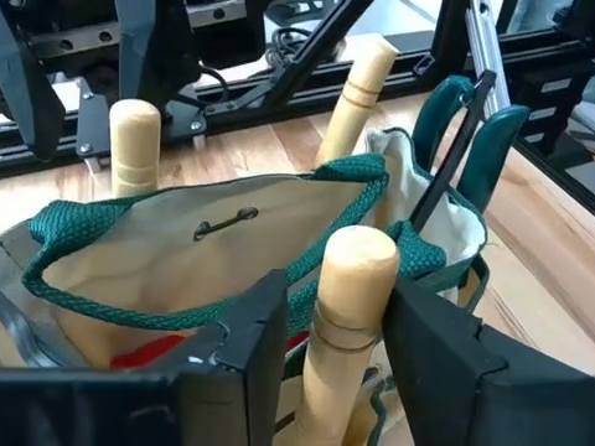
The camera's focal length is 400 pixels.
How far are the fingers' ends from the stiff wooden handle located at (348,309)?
Straight-line range from the fingertips to the stiff wooden handle located at (348,309): 1.9 centimeters.
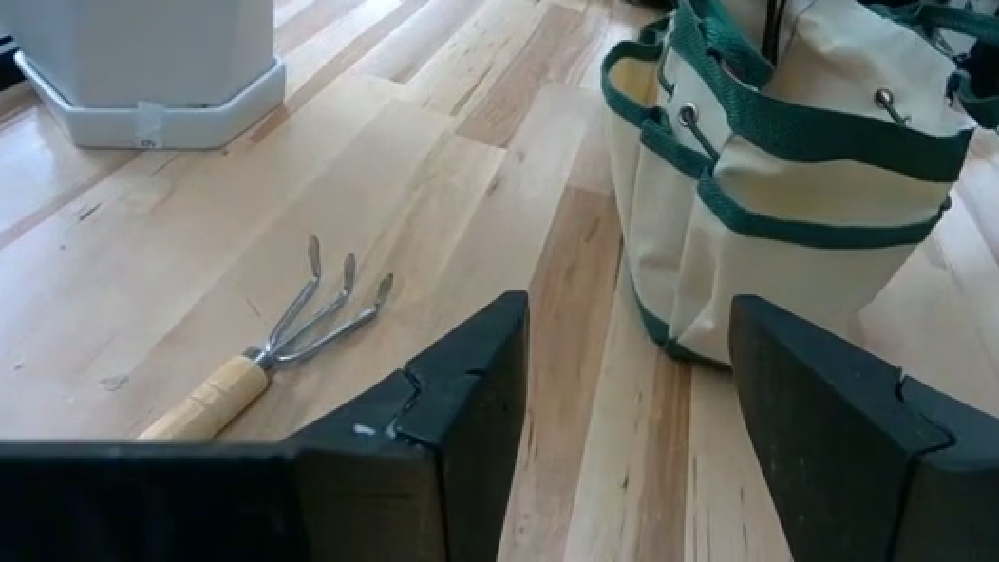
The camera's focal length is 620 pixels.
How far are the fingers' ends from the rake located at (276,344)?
Straight-line range from the fingertips to the rake located at (276,344): 19.3 centimeters.
